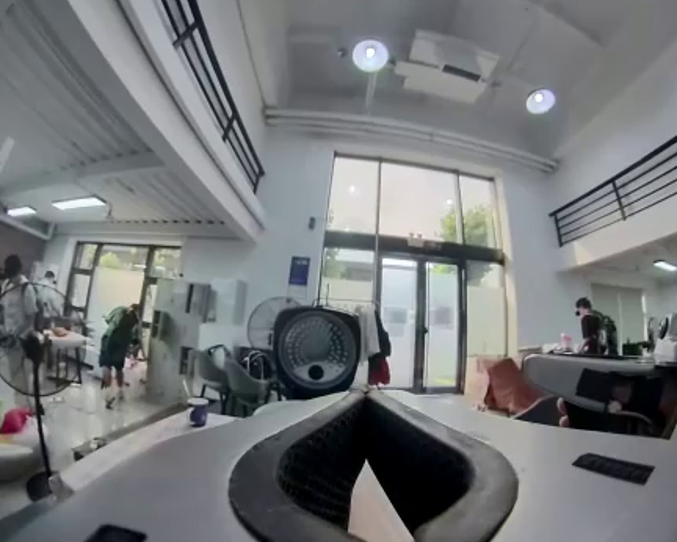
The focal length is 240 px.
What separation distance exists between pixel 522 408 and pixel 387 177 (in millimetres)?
4290

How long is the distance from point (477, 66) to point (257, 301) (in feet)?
15.920

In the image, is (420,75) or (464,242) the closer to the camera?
(420,75)

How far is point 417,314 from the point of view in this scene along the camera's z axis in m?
3.812

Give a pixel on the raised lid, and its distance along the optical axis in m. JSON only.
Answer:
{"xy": [318, 350], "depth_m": 0.678}

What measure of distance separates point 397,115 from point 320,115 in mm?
1548

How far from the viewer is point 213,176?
2.230 m

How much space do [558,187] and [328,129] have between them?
498.8 cm

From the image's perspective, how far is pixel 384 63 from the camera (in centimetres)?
286.3

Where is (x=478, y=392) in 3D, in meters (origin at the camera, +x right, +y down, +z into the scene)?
(2.052, 1.813, 2.939)

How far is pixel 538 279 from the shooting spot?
3.677 m

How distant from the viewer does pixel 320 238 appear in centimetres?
383.2

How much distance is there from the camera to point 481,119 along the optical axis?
4210 mm

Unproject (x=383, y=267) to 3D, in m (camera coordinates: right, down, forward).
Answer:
(0.759, -0.068, 3.994)

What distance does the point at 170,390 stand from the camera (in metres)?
2.873

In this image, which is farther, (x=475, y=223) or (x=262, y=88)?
(x=475, y=223)

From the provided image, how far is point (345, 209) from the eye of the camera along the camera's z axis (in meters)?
4.177

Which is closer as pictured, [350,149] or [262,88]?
[262,88]
